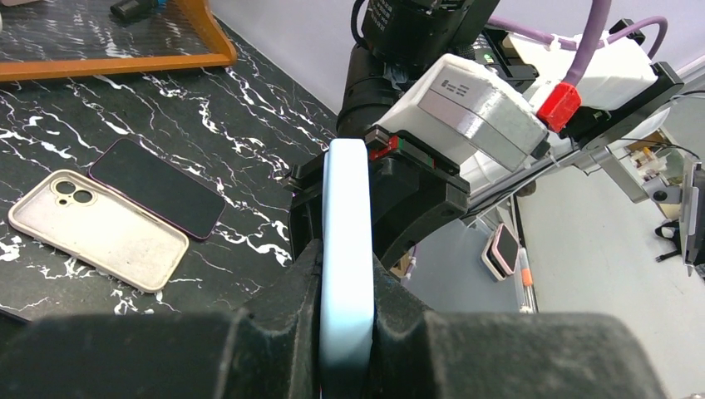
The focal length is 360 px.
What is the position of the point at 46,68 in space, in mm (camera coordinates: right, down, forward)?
(-332, -149, 394)

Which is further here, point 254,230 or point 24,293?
point 254,230

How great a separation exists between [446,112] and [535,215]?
333.5cm

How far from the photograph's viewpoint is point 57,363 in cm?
3.2

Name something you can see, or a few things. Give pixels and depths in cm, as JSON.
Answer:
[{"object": "dark handset", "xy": [159, 199], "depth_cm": 42.3}]

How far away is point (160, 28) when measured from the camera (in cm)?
55.4

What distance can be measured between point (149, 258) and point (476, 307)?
0.617 metres

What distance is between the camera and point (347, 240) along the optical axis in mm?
90

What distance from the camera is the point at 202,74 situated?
0.572 meters

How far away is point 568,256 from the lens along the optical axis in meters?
2.648

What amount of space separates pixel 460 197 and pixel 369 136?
0.206 feet

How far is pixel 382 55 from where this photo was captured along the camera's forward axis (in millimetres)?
227

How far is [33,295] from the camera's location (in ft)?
1.025

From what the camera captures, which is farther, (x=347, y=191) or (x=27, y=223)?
(x=27, y=223)

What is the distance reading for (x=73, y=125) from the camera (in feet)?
1.332

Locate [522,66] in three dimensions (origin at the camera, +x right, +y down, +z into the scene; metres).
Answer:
(0.137, -0.105, 0.276)

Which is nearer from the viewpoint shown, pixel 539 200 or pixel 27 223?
pixel 27 223

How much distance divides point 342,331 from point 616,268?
2.908 meters
